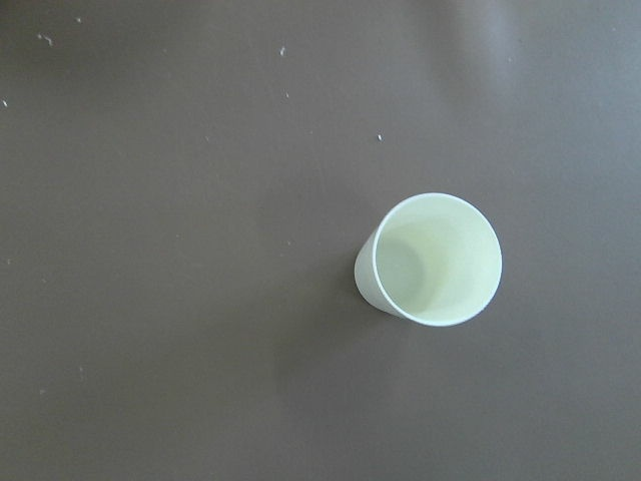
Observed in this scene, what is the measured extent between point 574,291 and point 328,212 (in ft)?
0.67

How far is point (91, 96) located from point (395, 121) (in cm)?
22.1

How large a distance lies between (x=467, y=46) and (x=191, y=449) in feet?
1.21

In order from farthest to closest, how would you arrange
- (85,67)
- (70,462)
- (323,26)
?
(323,26)
(85,67)
(70,462)

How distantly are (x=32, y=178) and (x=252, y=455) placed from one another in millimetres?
233

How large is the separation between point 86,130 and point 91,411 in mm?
186

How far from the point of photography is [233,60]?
1.139 feet

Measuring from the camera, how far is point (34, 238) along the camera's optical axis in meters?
0.30

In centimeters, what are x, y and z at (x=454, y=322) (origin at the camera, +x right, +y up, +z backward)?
(7.3, -4.3, -25.6)

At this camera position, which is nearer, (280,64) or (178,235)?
(178,235)

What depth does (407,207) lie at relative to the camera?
0.918 feet

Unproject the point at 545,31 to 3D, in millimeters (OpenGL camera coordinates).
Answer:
(194, 183, -402)

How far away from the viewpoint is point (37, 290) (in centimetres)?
29.7

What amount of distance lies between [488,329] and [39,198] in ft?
1.07

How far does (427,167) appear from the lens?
1.181 ft

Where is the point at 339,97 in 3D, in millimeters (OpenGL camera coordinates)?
(14, 111, -357)

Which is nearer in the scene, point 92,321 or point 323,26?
point 92,321

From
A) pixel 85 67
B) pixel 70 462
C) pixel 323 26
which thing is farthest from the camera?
pixel 323 26

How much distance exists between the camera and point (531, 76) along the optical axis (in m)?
0.39

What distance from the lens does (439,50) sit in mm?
380

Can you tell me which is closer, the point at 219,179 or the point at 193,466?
the point at 193,466

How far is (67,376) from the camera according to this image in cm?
29.2

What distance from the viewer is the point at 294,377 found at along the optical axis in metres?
0.32
